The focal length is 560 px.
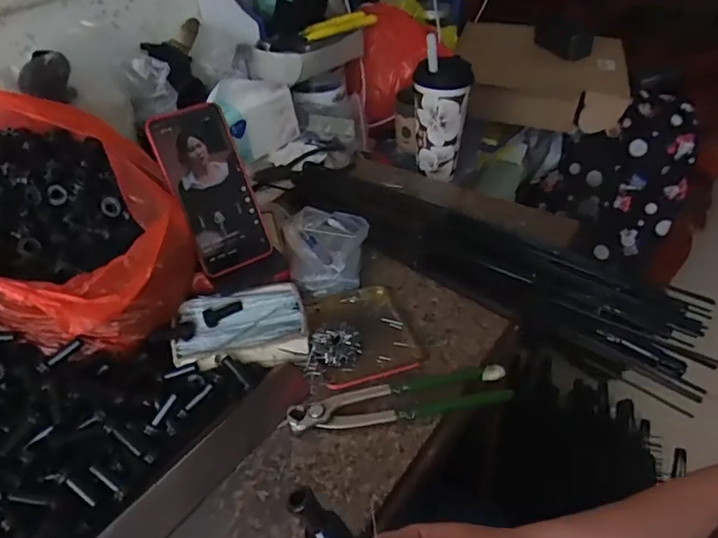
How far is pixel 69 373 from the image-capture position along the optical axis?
1.463ft

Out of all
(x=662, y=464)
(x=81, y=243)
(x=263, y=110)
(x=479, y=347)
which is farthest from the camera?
(x=662, y=464)

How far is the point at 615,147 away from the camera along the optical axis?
4.240 feet

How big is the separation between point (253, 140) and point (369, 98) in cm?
24.6

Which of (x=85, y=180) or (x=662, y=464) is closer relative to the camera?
(x=85, y=180)

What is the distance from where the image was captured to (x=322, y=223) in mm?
683

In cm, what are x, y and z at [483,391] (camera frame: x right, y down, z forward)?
(11.2, 11.1, 50.3)

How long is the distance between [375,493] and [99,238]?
332 mm

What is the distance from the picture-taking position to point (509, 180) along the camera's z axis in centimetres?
115.4

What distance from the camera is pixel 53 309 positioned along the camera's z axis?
0.431 meters

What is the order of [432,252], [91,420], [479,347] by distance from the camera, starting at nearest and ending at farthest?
[91,420] → [479,347] → [432,252]

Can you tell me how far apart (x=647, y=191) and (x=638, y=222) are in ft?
0.252

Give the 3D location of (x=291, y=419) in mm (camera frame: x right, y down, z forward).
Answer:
(-58, 129, 479)

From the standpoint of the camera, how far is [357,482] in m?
0.451

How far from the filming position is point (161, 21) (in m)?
0.860

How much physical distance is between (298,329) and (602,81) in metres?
0.861

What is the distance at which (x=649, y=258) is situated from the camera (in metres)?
1.372

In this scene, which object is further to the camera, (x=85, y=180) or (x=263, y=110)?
(x=263, y=110)

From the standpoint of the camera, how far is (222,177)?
557 millimetres

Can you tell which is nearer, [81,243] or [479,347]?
[81,243]

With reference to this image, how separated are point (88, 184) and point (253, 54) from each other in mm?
426

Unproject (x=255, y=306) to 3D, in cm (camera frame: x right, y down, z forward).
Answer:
(-10.6, 3.8, 56.9)

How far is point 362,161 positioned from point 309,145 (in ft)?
0.281
